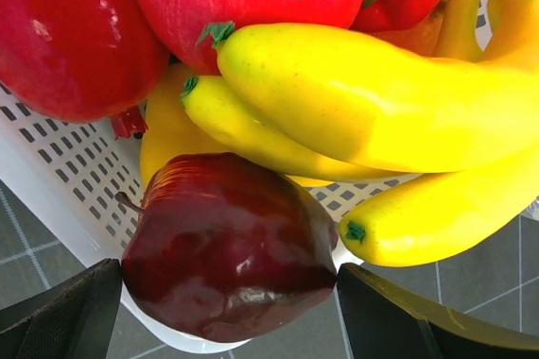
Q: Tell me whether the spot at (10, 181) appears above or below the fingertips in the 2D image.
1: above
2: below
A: 1
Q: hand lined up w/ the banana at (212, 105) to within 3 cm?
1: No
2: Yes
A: 1
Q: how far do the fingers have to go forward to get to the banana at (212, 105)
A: 2.2 cm
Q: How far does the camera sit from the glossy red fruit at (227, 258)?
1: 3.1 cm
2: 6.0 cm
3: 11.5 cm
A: 3
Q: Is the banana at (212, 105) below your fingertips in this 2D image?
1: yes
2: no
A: 2
